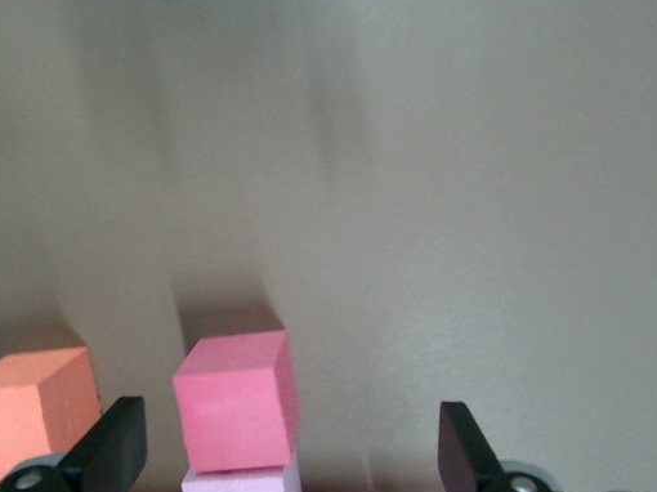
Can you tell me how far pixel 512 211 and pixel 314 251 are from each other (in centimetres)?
12.5

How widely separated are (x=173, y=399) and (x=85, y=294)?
0.304 feet

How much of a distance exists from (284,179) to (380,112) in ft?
0.236

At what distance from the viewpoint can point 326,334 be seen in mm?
329

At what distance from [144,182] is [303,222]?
10.4 cm

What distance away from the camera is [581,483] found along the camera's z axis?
343 millimetres

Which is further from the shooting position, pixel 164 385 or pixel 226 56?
pixel 164 385

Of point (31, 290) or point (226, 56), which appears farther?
point (31, 290)

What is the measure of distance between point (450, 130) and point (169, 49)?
0.177 m

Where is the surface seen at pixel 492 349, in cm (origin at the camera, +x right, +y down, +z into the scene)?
(10.7, 6.8, 32.7)

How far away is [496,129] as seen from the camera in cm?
30.1

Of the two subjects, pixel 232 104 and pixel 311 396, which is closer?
pixel 232 104

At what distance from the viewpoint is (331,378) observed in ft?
1.099

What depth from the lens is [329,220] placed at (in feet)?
1.034

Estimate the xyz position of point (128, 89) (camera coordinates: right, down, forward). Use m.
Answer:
(-0.123, -0.097, 0.304)

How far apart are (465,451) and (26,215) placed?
0.312 meters

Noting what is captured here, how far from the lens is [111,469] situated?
0.128m

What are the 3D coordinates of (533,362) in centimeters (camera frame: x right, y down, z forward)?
(13.4, 7.6, 32.8)

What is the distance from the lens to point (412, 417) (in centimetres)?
33.8

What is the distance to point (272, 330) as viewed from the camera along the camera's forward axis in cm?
33.0

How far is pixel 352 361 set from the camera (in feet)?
1.089
